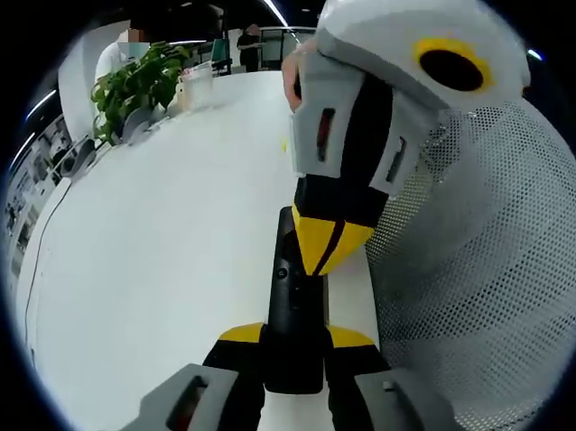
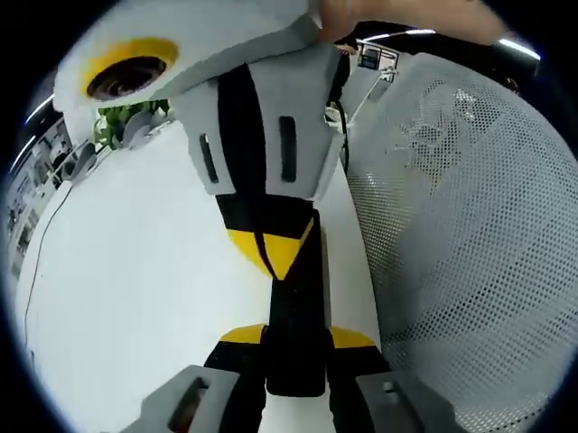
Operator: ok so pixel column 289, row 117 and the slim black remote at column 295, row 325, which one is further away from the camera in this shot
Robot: slim black remote at column 295, row 325
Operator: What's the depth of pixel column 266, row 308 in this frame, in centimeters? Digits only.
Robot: 13.5
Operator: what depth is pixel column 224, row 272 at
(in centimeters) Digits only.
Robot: 15.0
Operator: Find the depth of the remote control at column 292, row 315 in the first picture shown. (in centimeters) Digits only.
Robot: 11.5
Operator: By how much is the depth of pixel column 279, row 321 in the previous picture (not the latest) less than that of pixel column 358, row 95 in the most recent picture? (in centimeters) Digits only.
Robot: 62.4
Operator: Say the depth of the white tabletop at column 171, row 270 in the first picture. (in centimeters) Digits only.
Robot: 14.8
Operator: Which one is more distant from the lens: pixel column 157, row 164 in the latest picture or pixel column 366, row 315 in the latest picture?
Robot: pixel column 157, row 164 in the latest picture
